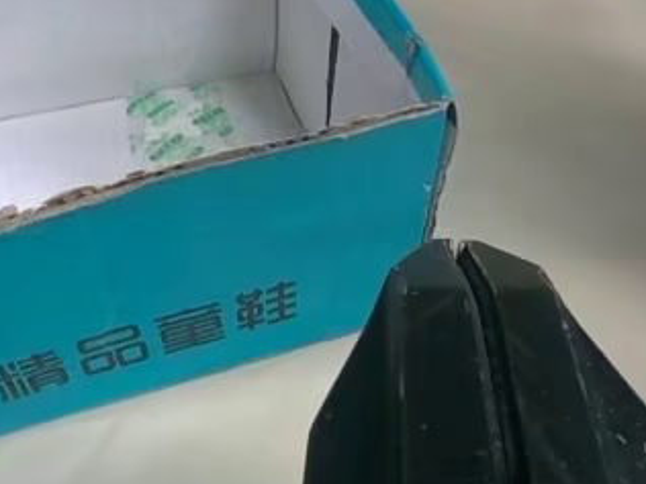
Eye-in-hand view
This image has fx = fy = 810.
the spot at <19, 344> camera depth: 0.188 meters
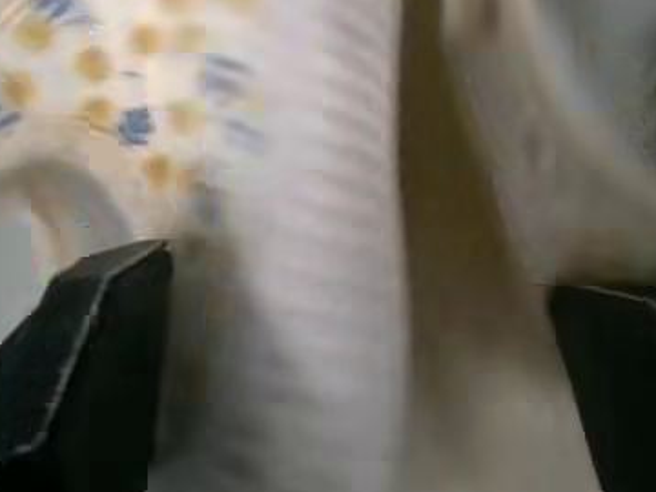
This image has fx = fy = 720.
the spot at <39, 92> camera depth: 0.113 meters
